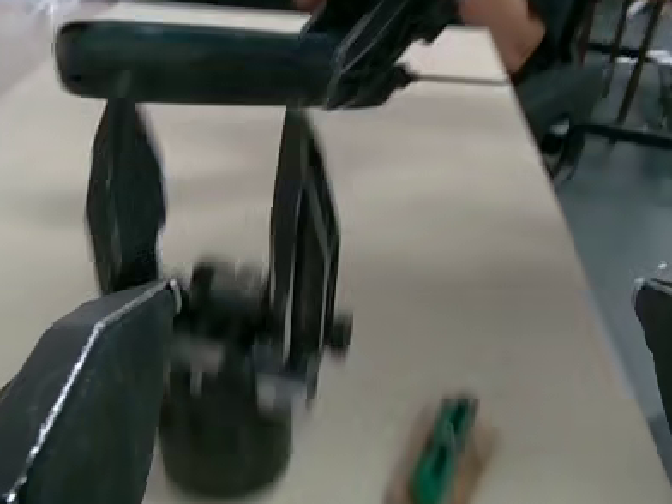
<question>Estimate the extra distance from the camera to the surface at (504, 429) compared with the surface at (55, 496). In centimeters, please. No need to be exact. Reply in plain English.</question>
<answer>Seen from the camera, the surface at (504, 429) lies further off than the surface at (55, 496) by about 20 centimeters.</answer>
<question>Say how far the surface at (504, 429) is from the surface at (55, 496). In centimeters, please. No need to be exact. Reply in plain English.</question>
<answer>In the real scene, the surface at (504, 429) and the surface at (55, 496) are separated by 23 centimeters, point to point.</answer>
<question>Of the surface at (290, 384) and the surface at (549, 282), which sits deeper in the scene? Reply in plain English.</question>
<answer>When the surface at (290, 384) and the surface at (549, 282) are compared by camera distance, the farther is the surface at (549, 282).</answer>
